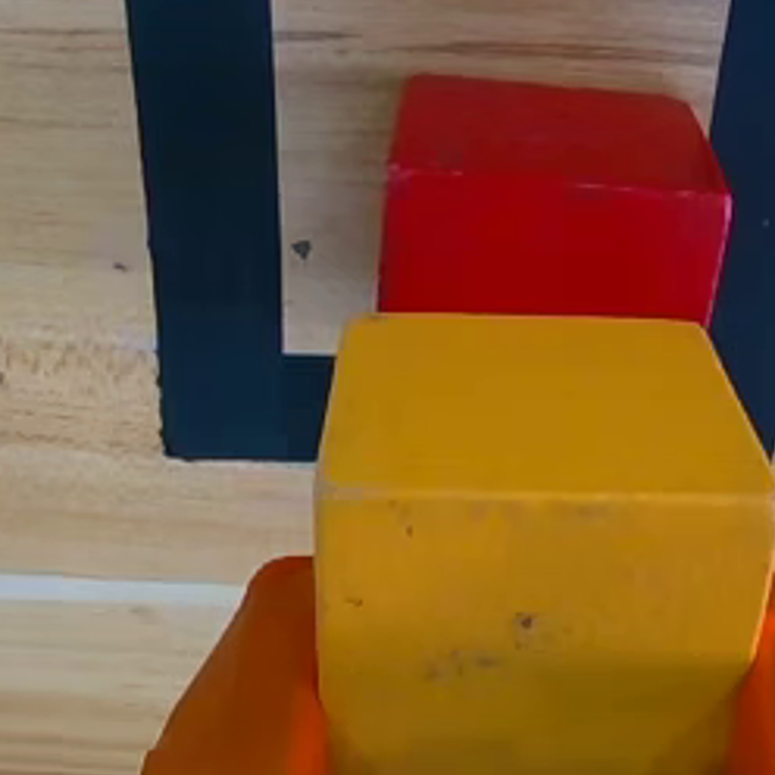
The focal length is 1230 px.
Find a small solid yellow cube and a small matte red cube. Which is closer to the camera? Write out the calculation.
Small solid yellow cube: pixel (542, 567), depth ≈ 11.0 cm
Small matte red cube: pixel (560, 232), depth ≈ 14.1 cm
Comparison: 11.0 < 14.1
Answer: small solid yellow cube
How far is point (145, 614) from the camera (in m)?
0.226
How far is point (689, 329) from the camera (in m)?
0.132
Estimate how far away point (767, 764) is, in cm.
10.9
